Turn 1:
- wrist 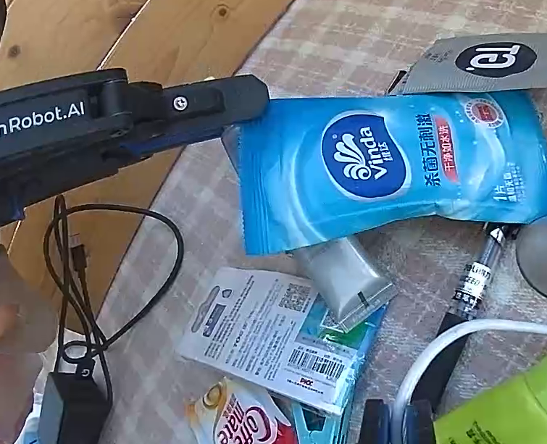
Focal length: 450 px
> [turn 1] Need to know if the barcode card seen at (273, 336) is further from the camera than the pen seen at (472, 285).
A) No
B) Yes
B)
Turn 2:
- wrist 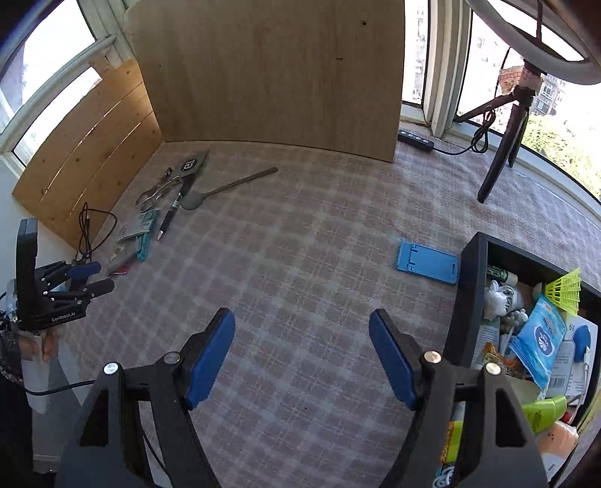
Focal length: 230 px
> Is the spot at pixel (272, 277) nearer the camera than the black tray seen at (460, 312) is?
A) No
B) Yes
A)
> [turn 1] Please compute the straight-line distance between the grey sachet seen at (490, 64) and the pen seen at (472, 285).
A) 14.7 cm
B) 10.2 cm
B)
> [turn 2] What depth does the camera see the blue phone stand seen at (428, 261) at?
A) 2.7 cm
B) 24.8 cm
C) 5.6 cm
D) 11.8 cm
B)
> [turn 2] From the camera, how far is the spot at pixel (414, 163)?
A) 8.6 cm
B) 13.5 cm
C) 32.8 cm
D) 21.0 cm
C)
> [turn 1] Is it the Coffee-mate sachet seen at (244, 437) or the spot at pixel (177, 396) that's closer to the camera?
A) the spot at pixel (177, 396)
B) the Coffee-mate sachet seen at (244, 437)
B)
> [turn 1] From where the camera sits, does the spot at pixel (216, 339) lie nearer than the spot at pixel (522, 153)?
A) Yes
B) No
B)
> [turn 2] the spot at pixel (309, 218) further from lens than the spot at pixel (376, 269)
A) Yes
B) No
A)
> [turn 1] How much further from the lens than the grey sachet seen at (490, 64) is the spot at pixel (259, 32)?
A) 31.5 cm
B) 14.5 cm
B)
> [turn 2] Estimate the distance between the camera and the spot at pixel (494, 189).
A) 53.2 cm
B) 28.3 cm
B)
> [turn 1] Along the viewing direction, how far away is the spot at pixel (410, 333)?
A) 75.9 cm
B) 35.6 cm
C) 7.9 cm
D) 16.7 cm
D)
